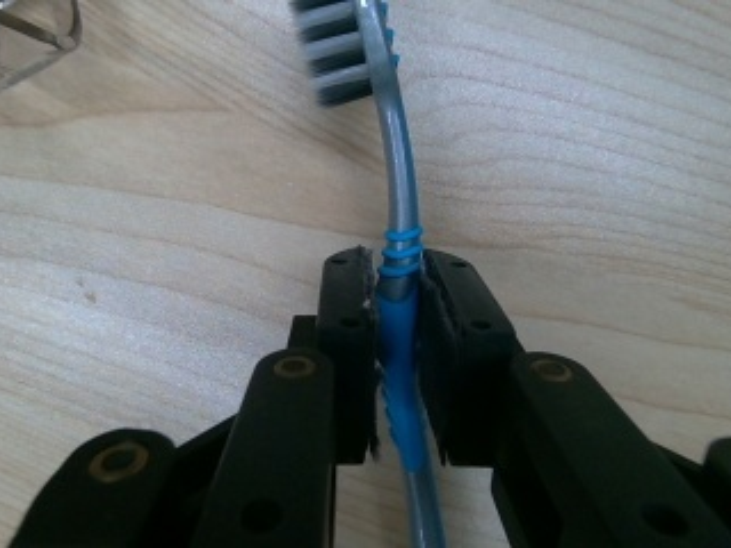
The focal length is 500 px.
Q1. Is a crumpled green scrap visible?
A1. nope

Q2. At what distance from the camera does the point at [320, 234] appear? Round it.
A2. 12 centimetres

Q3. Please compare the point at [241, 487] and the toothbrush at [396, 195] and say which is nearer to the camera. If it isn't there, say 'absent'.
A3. the point at [241, 487]

